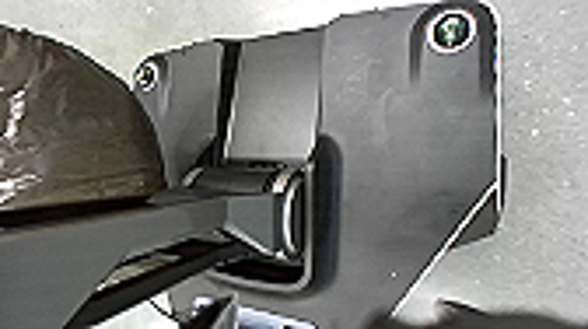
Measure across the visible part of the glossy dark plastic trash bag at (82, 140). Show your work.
Actual size ≈ 14.5 cm
Opposite edges: (82, 57), (82, 201)
Apparent size = 201 − 57 = 144 px
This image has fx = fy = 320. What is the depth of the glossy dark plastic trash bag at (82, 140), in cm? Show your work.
Distance = focal length × actual size ÷ apparent size = 320 × 14.5 ÷ 144 = 32.2 cm
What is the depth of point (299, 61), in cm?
54.9
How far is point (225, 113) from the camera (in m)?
0.572
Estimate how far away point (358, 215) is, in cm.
42.4
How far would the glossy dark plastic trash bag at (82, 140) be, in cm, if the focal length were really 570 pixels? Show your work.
Distance = focal length × actual size ÷ apparent size = 570 × 14.5 ÷ 144 = 57.4 cm
